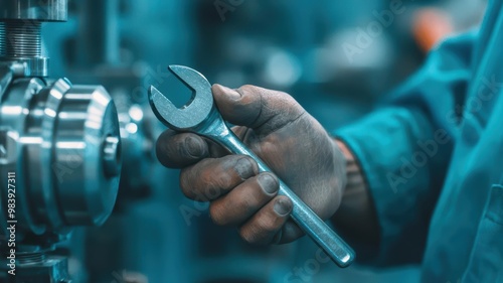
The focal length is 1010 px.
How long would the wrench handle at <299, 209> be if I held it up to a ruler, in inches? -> It's about 4.8 in long.
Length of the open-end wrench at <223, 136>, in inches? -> Best guess, 6.9 in.
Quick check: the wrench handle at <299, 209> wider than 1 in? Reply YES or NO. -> NO
